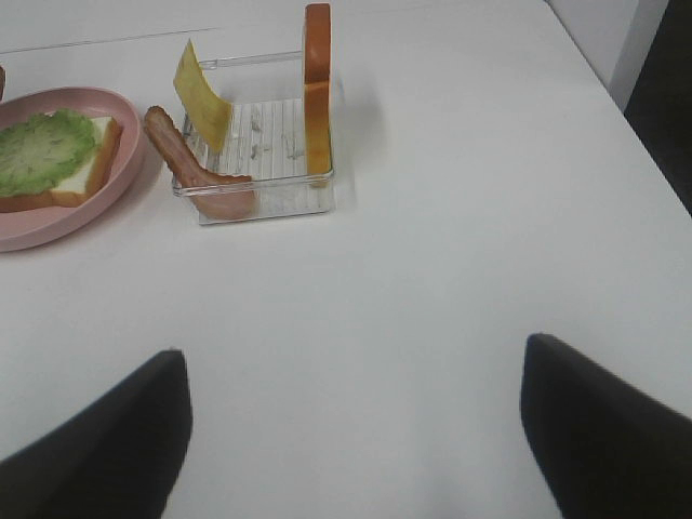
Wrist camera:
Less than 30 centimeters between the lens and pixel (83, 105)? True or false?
false
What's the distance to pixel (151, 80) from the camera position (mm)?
614 millimeters
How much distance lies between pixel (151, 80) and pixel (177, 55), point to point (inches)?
2.1 inches
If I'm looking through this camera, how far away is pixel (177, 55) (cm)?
64.4 centimeters
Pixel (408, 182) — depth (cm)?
48.6 centimeters
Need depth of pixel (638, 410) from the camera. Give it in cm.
8.6 centimeters
